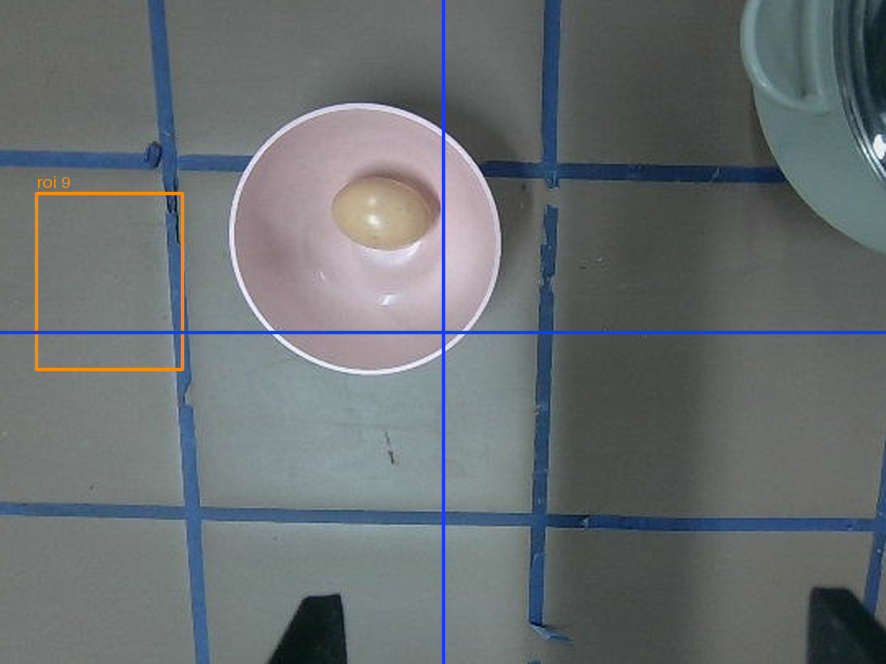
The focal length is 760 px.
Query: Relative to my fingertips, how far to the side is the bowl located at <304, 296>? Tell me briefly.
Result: Estimate: 14.1 centimetres to the left.
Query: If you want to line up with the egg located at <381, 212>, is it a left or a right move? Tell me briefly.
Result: The answer is left.
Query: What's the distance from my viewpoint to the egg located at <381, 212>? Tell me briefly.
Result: Around 44.8 centimetres.
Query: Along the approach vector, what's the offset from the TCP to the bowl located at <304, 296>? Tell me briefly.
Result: 31.4 centimetres forward.
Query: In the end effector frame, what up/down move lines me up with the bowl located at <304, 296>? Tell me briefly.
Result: Move 5.2 centimetres up.
